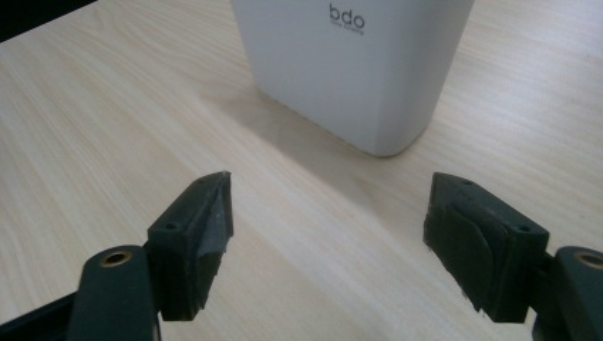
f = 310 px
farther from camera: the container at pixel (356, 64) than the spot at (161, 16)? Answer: nope
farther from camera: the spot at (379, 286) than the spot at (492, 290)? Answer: yep
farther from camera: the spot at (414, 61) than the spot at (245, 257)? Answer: nope
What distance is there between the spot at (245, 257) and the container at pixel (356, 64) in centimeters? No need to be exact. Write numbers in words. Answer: twelve centimetres
